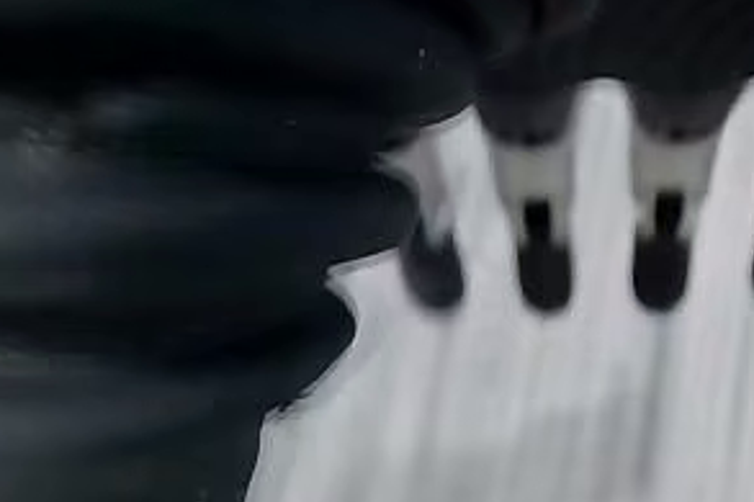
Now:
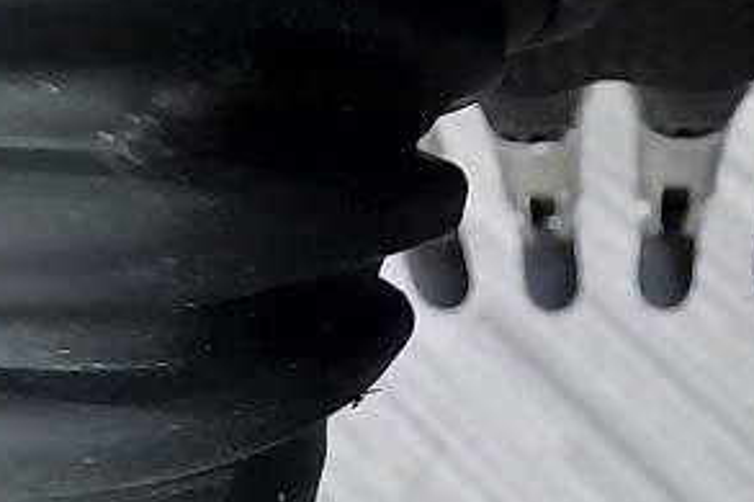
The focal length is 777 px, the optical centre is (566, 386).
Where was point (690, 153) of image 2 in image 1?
on the gripper
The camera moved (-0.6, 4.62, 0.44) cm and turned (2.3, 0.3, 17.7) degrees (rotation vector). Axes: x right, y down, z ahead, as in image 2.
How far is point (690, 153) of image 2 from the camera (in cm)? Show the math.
Same point in image 1: it moves with the camera, so can't triangulate
Depth ≈ 12.0 cm
